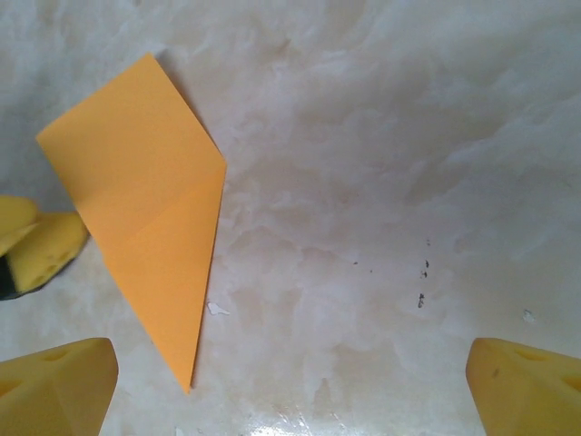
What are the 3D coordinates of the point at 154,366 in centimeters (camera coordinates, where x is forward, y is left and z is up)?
(22.4, 8.6, -9.1)

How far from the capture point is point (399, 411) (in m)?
0.156

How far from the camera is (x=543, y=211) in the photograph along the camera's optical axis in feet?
0.455

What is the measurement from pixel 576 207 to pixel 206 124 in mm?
192

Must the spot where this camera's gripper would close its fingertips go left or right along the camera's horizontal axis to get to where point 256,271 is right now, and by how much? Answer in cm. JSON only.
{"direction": "left", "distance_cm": 1.9}

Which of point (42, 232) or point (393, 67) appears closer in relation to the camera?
point (393, 67)

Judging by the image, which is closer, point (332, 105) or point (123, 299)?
point (332, 105)

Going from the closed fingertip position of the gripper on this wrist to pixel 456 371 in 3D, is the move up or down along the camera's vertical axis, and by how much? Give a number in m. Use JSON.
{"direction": "down", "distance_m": 0.027}

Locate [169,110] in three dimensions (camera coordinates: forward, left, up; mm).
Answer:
(228, 78, 71)

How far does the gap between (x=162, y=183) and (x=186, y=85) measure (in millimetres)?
67

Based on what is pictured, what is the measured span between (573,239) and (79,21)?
0.376 m

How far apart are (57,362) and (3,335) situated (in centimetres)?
31.6

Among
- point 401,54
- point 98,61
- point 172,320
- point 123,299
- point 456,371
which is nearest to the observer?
point 456,371

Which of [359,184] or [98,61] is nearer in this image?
[359,184]

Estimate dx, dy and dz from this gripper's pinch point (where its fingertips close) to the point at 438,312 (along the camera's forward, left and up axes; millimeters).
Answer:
(59, -63, -3)

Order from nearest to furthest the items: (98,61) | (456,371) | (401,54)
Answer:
(456,371) < (401,54) < (98,61)

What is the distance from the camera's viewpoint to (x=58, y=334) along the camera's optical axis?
27.3cm

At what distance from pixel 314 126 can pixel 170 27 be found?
0.142 metres

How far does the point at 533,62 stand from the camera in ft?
0.476

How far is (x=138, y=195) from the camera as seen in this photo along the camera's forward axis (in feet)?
0.741

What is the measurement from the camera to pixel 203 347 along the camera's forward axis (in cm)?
20.8

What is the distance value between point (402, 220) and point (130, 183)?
0.168 meters

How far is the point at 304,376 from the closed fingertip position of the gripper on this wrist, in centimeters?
9.4

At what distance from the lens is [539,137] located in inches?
5.57

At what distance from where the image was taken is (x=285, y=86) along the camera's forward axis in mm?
199

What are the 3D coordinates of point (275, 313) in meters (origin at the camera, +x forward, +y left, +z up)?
(0.189, 0.008, -0.048)

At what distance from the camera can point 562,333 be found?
13.2 cm
